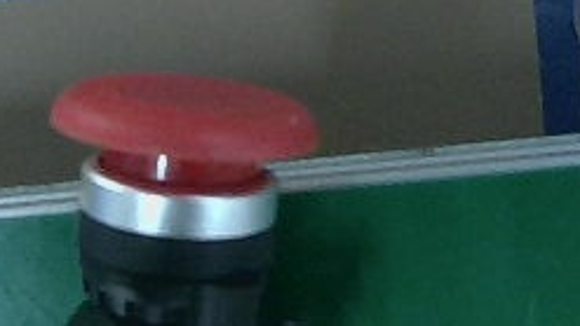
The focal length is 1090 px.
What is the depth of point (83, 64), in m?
0.252
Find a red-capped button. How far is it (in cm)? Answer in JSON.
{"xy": [170, 130], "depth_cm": 16.8}
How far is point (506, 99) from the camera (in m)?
0.246
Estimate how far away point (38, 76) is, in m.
0.252
